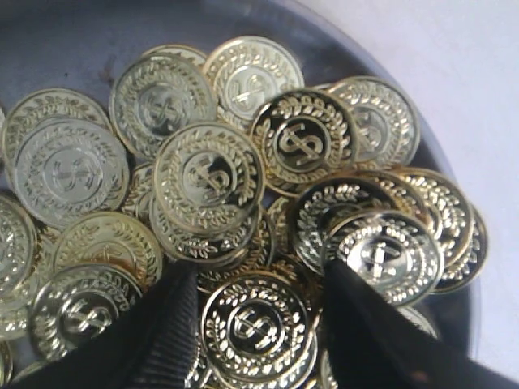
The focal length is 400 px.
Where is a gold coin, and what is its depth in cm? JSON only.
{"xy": [112, 238], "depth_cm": 12.5}
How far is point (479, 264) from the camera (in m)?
0.121
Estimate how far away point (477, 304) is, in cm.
13.2
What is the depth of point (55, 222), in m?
0.124
